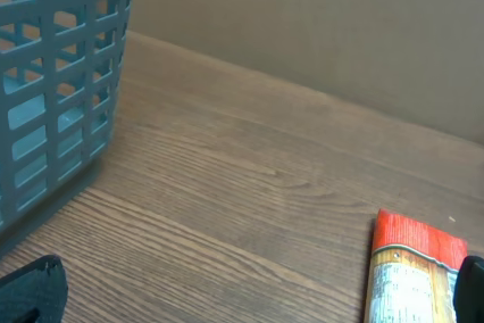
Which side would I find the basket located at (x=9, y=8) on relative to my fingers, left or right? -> left
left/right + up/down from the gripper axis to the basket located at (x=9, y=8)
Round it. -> left: 0.11 meters and up: 0.05 meters
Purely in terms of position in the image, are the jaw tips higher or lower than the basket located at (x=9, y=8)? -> lower
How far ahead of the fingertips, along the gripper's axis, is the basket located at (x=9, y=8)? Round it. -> 0.11 meters
